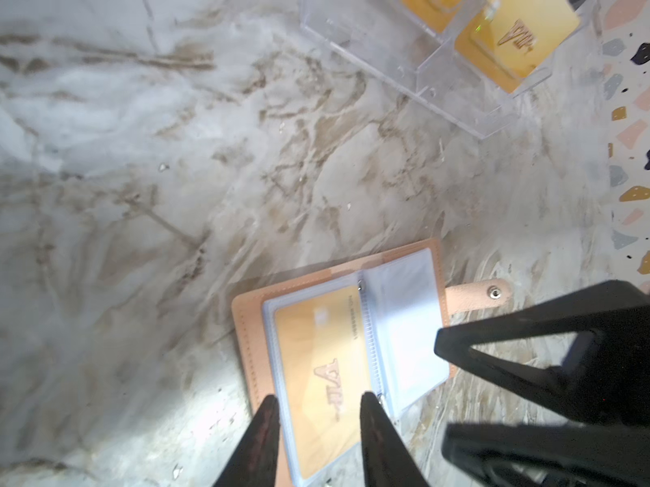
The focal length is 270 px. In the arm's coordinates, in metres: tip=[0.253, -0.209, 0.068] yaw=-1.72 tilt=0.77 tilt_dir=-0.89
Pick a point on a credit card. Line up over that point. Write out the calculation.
Credit card: pixel (315, 363)
Spot straight below the gripper: (265, 367)
Gap right in the picture ≈ 0.028 m
Gap up in the picture ≈ -0.002 m
Picture right, in the arm's axes = (cos(yaw), sin(yaw)) = (cos(-1.72), sin(-1.72)) = (-0.149, -0.989)
Picture up, in the arm's axes = (-sin(yaw), cos(yaw)) = (0.989, -0.149)
Move = gap right × picture right + gap up × picture up = 0.028 × (-0.149, -0.989) + (-0.002) × (0.989, -0.149) = (-0.006, -0.027) m
New position = tip + move = (0.253, -0.209) + (-0.006, -0.027) = (0.247, -0.236) m
Length of the move = √((-0.006)² + (-0.027)²) = 0.028 m
Lined up before moving (within 0.02 m)? 0.028 ≥ 0.02, so no
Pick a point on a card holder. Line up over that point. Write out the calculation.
Card holder: pixel (249, 324)
Spot straight below the gripper: (265, 367)
Gap right in the picture ≈ -0.008 m
Gap up in the picture ≈ 0.020 m
Picture right, in the arm's axes = (cos(yaw), sin(yaw)) = (cos(-1.72), sin(-1.72)) = (-0.149, -0.989)
Picture up, in the arm's axes = (-sin(yaw), cos(yaw)) = (0.989, -0.149)
Move = gap right × picture right + gap up × picture up = -0.008 × (-0.149, -0.989) + 0.020 × (0.989, -0.149) = (0.021, 0.005) m
New position = tip + move = (0.253, -0.209) + (0.021, 0.005) = (0.274, -0.204) m
Length of the move = √(0.021² + 0.005²) = 0.022 m
Lined up before moving (within 0.02 m)? 0.022 ≥ 0.02, so no
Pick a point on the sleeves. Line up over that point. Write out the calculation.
Sleeves: pixel (403, 328)
Spot straight below the gripper: (265, 367)
Gap right in the picture ≈ 0.096 m
Gap up in the picture ≈ 0.008 m
Picture right, in the arm's axes = (cos(yaw), sin(yaw)) = (cos(-1.72), sin(-1.72)) = (-0.149, -0.989)
Picture up, in the arm's axes = (-sin(yaw), cos(yaw)) = (0.989, -0.149)
Move = gap right × picture right + gap up × picture up = 0.096 × (-0.149, -0.989) + 0.008 × (0.989, -0.149) = (-0.006, -0.096) m
New position = tip + move = (0.253, -0.209) + (-0.006, -0.096) = (0.247, -0.305) m
Length of the move = √((-0.006)² + (-0.096)²) = 0.096 m
Lined up before moving (within 0.02 m)? 0.096 ≥ 0.02, so no
